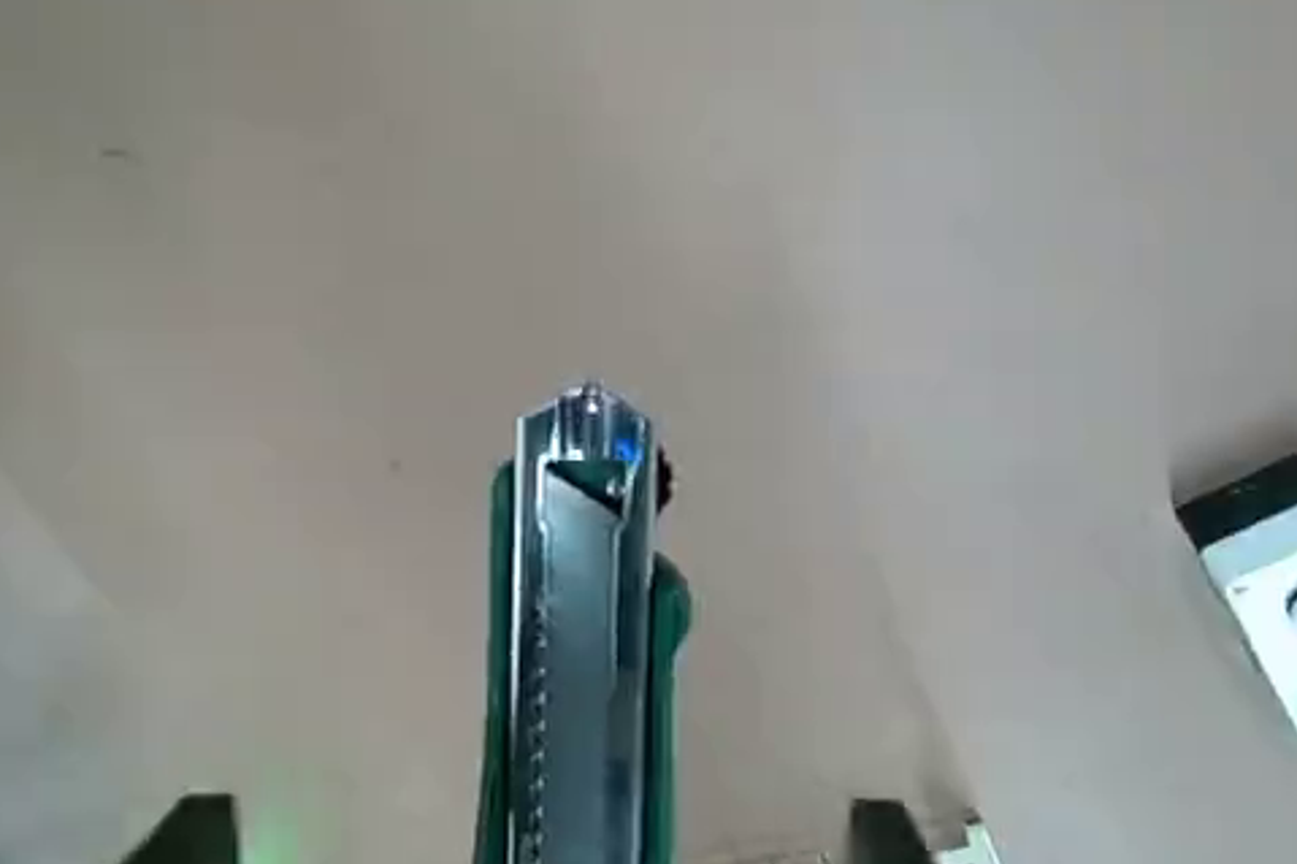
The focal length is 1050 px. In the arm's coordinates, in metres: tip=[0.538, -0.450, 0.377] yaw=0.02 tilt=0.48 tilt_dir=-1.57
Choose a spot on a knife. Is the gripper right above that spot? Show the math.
Knife: pixel (580, 735)
Going straight down, the gripper lands at: (556, 735)
Offset right in the picture ≈ 0.004 m
Offset up in the picture ≈ 0.000 m
Picture right, in the arm's axes = (cos(yaw), sin(yaw)) = (cos(0.02), sin(0.02)) = (1.000, 0.020)
Picture up, in the arm's axes = (-sin(yaw), cos(yaw)) = (-0.020, 1.000)
Move = offset right × picture right + offset up × picture up = 0.004 × (1.000, 0.020) + 0.000 × (-0.020, 1.000) = (0.004, 0.000) m
New position = tip + move = (0.538, -0.450) + (0.004, 0.000) = (0.542, -0.450) m
Distance to move = √(0.004² + 0.000²) = 0.004 m
Lined up (within 0.02 m)? 0.004 < 0.02, so yes
